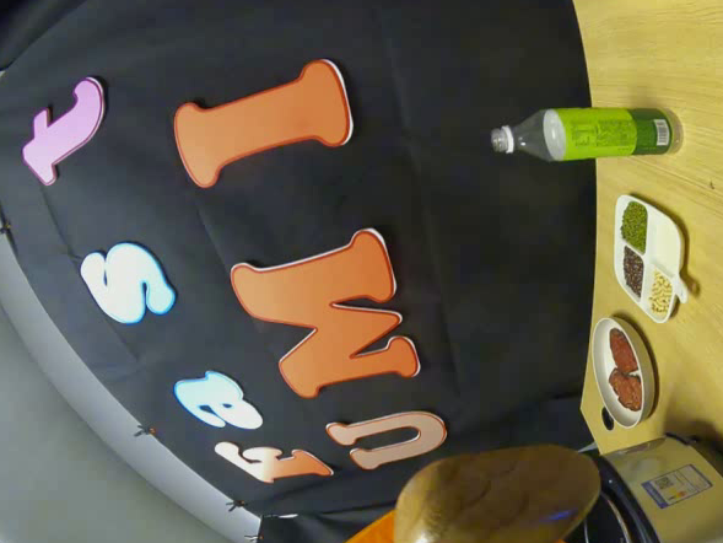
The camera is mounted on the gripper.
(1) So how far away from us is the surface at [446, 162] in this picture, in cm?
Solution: 59.9 cm.
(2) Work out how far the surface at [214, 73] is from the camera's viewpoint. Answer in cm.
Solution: 54.7 cm.
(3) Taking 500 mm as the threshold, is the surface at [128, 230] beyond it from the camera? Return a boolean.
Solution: True
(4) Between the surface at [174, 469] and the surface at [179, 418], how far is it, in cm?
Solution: 30.5 cm.
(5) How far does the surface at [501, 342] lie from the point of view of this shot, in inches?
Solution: 30.0 in.
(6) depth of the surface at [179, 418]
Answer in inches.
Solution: 35.4 in.
